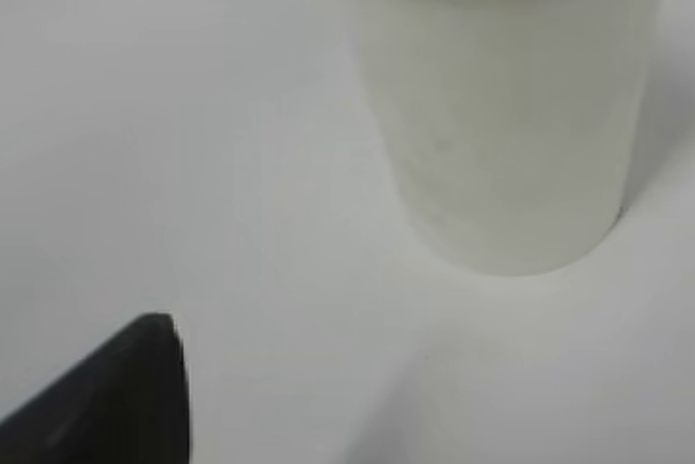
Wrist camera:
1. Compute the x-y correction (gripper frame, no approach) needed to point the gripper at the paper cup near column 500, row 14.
Shift 0.8 cm right and 3.1 cm up.
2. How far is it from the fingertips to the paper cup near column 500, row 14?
Close to 6.7 cm.
